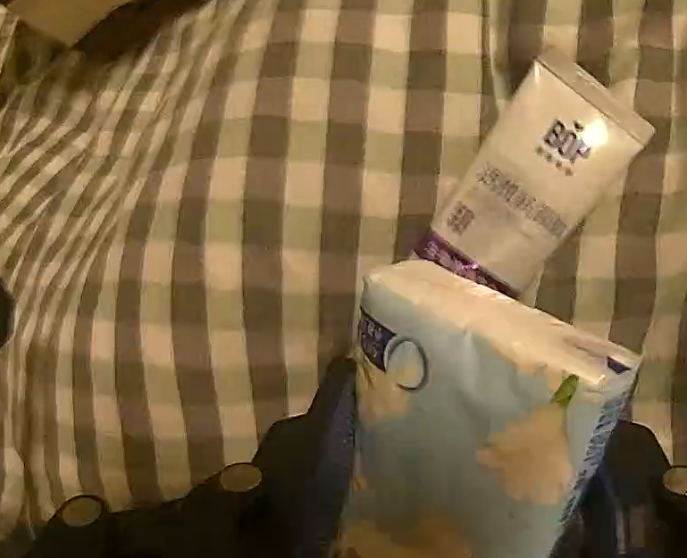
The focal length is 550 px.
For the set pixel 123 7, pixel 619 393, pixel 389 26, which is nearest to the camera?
pixel 619 393

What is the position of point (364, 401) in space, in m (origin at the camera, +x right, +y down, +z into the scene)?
(0.003, 0.023, 0.104)

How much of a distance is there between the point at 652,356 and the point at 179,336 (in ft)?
0.37

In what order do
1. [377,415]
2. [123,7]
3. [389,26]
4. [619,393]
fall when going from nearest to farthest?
[619,393], [377,415], [389,26], [123,7]

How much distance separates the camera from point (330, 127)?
0.438 feet

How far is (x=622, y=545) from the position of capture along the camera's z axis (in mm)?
63

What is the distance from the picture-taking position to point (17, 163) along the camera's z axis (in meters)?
0.24

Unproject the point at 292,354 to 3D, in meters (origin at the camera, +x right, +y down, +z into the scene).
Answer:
(-0.013, 0.019, 0.136)

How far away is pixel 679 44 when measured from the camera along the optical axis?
105mm

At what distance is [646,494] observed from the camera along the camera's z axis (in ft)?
0.23

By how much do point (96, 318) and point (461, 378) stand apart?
11.0 cm

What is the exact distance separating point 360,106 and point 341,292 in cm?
4.6

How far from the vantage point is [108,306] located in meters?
0.15

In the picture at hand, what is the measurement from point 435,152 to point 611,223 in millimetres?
46

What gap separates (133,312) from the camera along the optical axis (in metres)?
0.14

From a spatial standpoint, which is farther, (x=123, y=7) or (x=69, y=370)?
(x=123, y=7)

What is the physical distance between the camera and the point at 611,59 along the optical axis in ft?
0.38

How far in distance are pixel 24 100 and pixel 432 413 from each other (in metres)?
0.29

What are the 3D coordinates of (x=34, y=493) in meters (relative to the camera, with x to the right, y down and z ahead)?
(-0.112, 0.075, 0.162)

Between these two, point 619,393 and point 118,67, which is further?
point 118,67

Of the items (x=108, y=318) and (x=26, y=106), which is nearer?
(x=108, y=318)

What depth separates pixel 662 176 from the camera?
10.7cm

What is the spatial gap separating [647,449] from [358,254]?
0.260 ft
